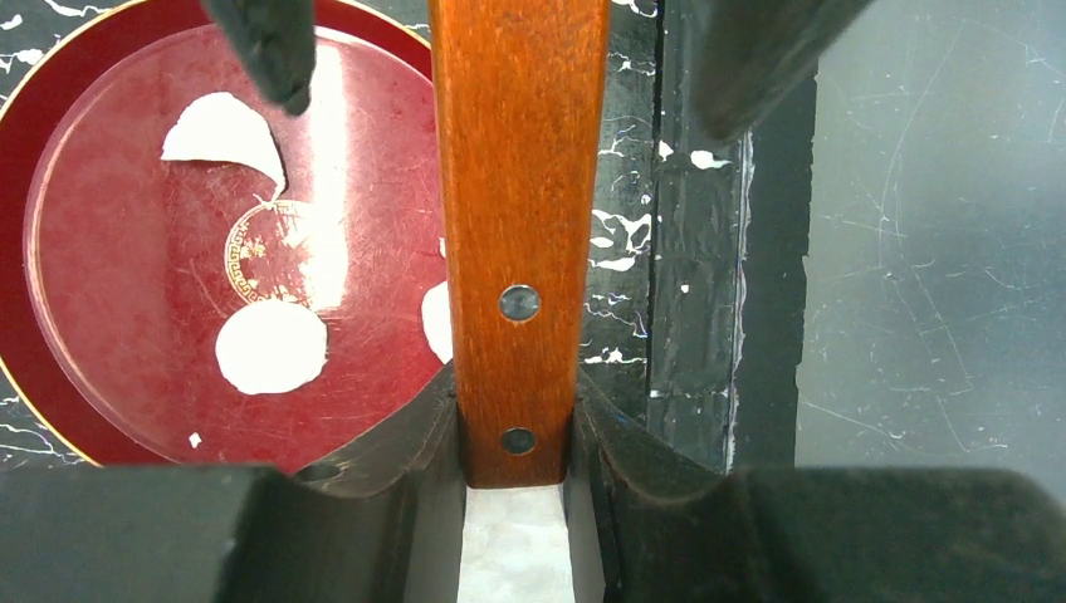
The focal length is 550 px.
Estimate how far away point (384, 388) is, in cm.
34.4
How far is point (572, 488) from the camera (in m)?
0.102
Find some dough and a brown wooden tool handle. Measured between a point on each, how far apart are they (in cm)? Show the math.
Dough: pixel (272, 336), depth ≈ 32.7 cm
Brown wooden tool handle: pixel (519, 50), depth ≈ 7.4 cm
Difference across the image ≈ 16.0 cm
Depth difference = 32.7 − 7.4 = 25.3 cm
Straight-line distance = √(difference across the image² + depth difference²) = √(16.0² + 25.3²) = 29.9 cm
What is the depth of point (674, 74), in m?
0.369
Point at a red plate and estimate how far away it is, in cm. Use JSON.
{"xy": [131, 288], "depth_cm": 31.3}
